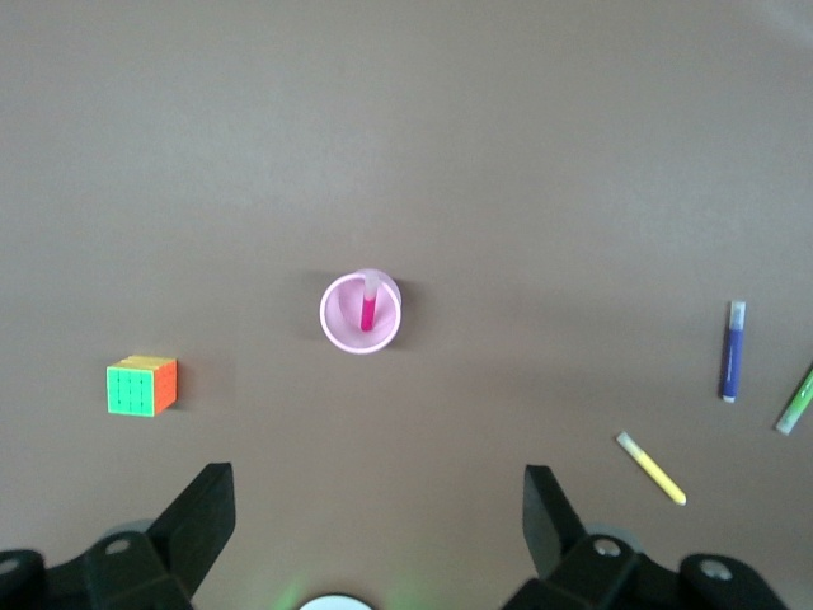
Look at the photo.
Query: left or right to line up w/ the pink marker? Reply in plain English.
Result: To line up with the pink marker, the gripper must shift left.
Query: How far do you have to raise or lower the gripper, in its own frame, to point straight at the pink marker? Reply in plain English.
Result: In the wrist camera image, the vertical offset of the pink marker from the gripper's pointing line is 6.3 centimetres up.
Query: How far forward along the tool axis does the pink marker sit relative to the gripper's fingertips? Reply in plain English.
Result: Only counting the approach direction, the pink marker is forward of the fingertip plane by 39.9 centimetres.
